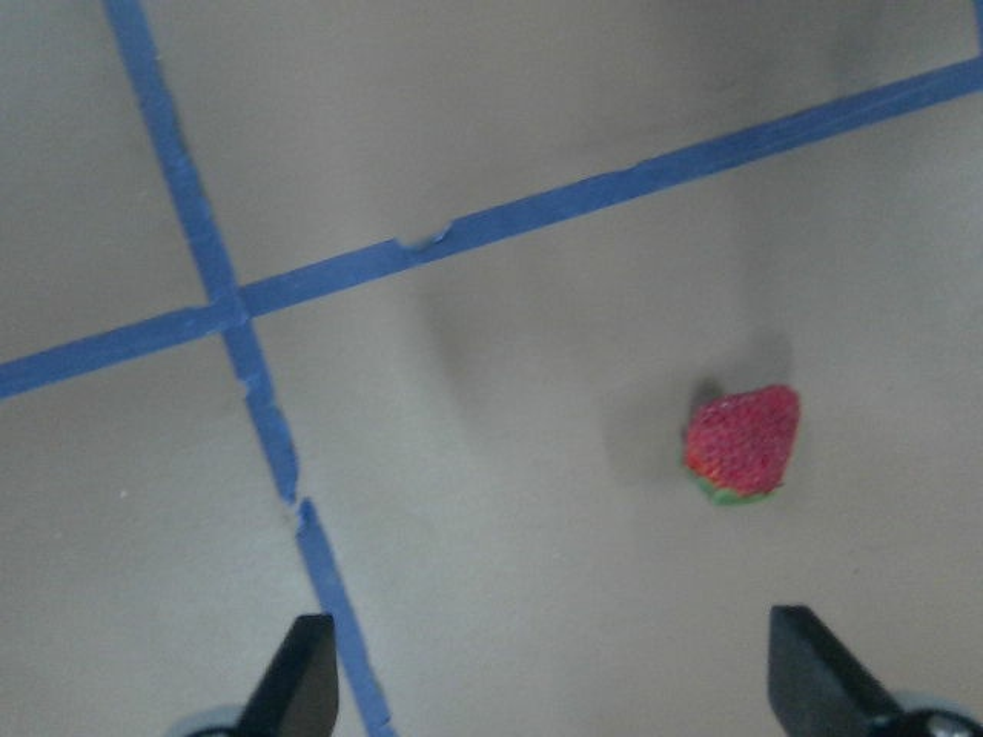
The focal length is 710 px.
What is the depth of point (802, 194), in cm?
22.1
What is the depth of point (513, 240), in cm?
21.7
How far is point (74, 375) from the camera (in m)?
0.215
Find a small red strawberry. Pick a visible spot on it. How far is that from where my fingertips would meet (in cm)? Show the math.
Where the fingertips would meet: pixel (547, 627), depth ≈ 16.0 cm
Small red strawberry: pixel (742, 433), depth ≈ 20.6 cm
Forward = object depth − fingertip depth = 20.6 − 16.0 = 4.6 cm
Right of the fingertips ≈ 6.0 cm
Down from the fingertips ≈ -4.0 cm
Straight-line distance = √(forward² + right² + down²) = √(4.6² + 6.0² + (-4.0)²) = 8.6 cm
